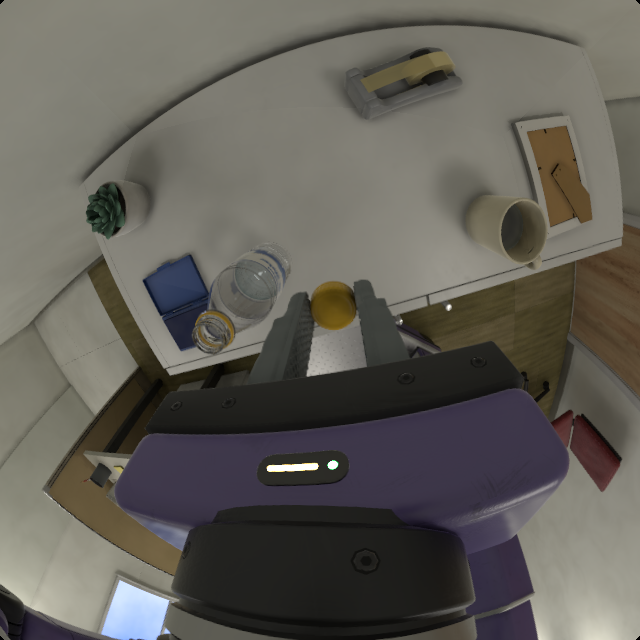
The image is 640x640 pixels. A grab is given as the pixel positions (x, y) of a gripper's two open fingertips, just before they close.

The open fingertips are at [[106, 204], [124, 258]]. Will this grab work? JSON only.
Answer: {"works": false, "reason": "finger_hits_object"}

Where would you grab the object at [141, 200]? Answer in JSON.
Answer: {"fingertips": [[102, 181], [117, 240]]}

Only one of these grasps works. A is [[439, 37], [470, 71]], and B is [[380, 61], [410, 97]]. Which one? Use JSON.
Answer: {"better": "B", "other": "misses"}

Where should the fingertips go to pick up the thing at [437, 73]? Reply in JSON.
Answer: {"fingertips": [[383, 53], [394, 115]]}

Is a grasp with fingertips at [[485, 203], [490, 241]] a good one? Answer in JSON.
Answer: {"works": false, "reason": "too_narrow"}

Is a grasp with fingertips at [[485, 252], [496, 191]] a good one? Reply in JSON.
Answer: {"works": true}

